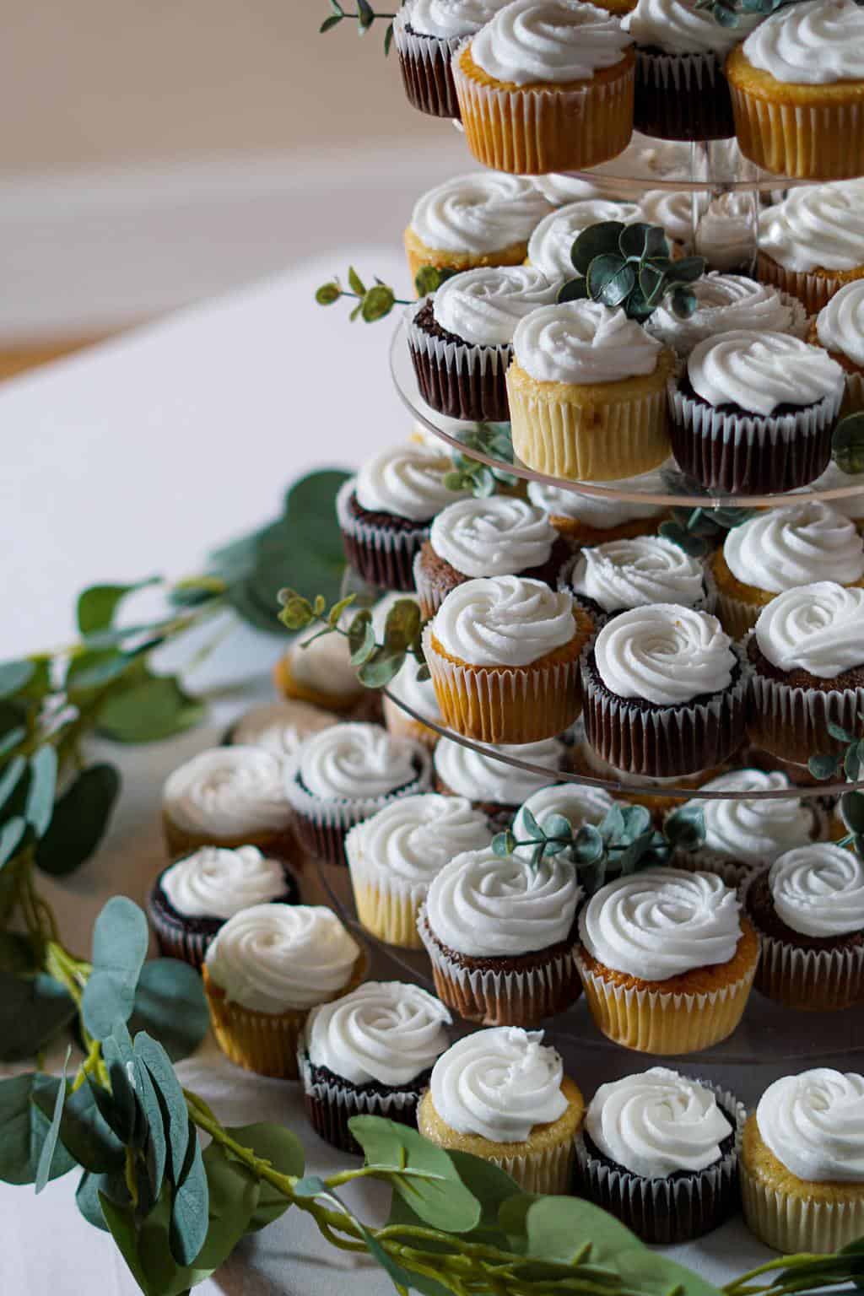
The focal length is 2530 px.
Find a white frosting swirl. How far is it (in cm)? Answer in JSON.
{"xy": [661, 923], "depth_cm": 102.5}
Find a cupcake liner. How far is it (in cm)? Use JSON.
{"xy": [546, 120], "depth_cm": 96.5}
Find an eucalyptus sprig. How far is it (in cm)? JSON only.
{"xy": [631, 270], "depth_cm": 98.2}
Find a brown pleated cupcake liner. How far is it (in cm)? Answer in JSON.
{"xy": [667, 1195], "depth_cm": 98.9}
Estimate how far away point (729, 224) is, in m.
1.05
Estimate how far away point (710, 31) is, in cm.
97.0
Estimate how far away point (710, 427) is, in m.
0.98
